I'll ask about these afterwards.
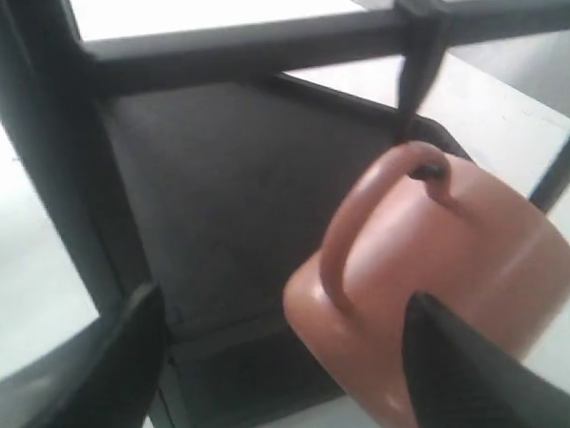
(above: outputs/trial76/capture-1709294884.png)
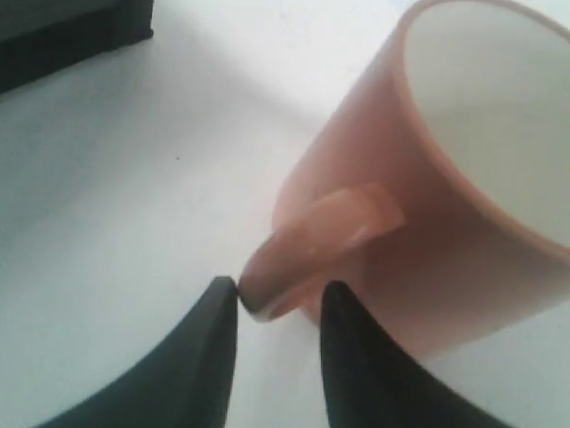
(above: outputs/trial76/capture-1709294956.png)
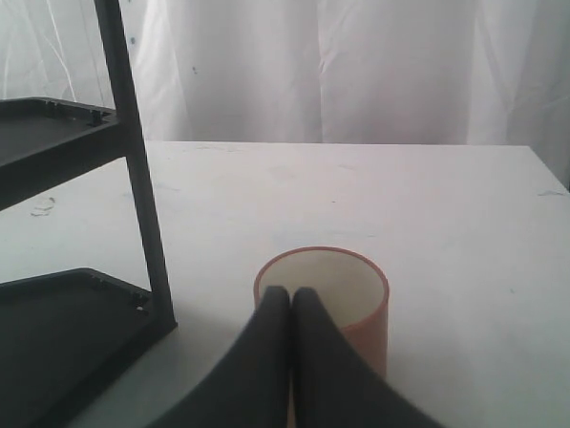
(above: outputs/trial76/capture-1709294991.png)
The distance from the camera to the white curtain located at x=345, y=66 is 75.9 cm.
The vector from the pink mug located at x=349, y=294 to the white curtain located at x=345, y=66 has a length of 52.6 cm.
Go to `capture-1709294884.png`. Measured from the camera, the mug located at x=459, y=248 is 16.6 cm away.
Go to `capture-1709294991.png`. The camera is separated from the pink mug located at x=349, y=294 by 32.8 cm.
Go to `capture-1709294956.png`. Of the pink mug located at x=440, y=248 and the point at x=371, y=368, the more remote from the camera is the pink mug located at x=440, y=248.
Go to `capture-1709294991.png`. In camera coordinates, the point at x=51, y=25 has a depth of 81.3 cm.
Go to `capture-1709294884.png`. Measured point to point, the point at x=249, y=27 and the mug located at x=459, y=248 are 10.3 cm apart.
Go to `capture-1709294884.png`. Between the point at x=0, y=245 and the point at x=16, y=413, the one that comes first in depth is the point at x=16, y=413.
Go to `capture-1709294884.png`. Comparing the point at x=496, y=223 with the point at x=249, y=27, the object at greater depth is the point at x=496, y=223.
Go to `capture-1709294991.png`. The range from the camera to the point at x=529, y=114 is 75.7 cm.
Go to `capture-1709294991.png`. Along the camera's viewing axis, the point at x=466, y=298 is 43.5 cm out.
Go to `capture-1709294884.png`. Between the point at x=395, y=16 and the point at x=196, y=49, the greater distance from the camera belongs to the point at x=395, y=16.
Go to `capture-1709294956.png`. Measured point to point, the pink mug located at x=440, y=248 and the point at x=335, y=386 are 3.9 cm apart.
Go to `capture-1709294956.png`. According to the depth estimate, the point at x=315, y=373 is 16.9 cm from the camera.
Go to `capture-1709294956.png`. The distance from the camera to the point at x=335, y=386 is 10.6 cm.
